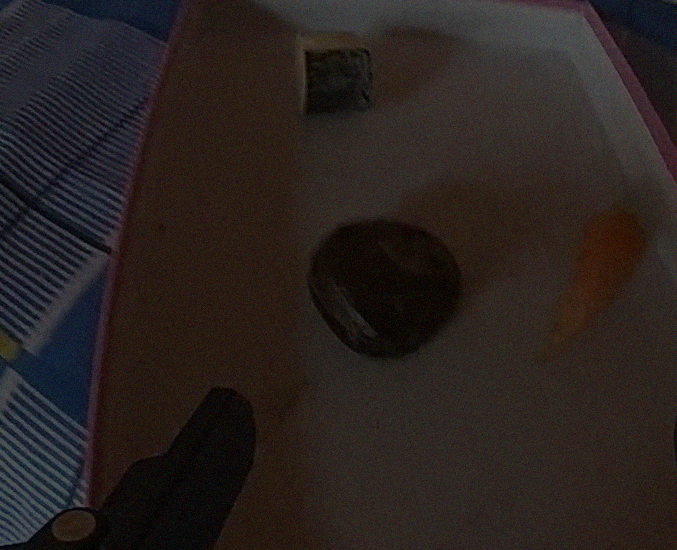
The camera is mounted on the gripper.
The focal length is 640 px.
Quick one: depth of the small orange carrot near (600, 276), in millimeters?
191 mm

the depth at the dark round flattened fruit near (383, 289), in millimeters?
173 mm

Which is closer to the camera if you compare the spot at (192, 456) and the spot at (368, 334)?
the spot at (192, 456)

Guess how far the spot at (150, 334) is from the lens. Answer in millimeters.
186 mm

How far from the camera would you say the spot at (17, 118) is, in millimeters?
236 mm

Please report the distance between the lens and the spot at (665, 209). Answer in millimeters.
212 mm

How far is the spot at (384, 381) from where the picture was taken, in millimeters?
182 mm

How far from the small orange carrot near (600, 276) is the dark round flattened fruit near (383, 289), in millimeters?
73 mm

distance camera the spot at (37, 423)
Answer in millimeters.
170 mm

